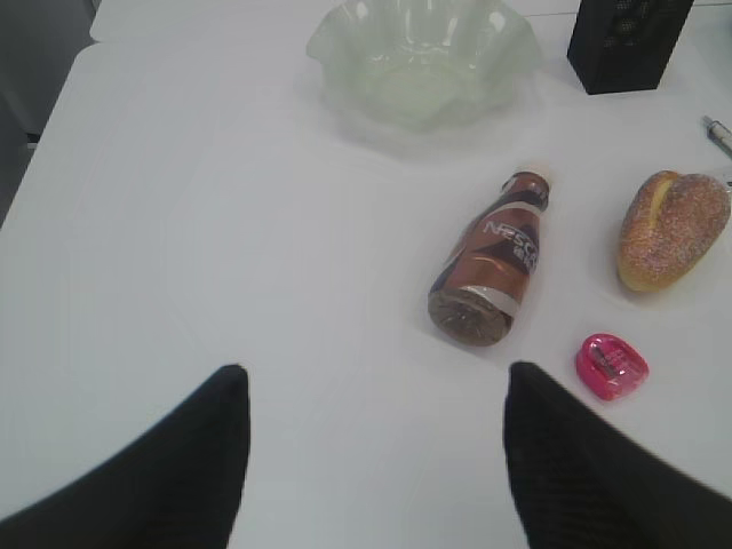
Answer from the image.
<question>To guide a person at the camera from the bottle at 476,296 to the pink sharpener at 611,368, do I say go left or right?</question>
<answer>Right</answer>
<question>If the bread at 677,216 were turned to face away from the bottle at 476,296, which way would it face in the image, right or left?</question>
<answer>Right</answer>
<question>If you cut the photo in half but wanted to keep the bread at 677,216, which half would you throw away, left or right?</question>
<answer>Left</answer>
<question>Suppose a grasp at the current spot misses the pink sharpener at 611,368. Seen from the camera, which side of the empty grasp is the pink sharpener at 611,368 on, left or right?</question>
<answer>Right</answer>
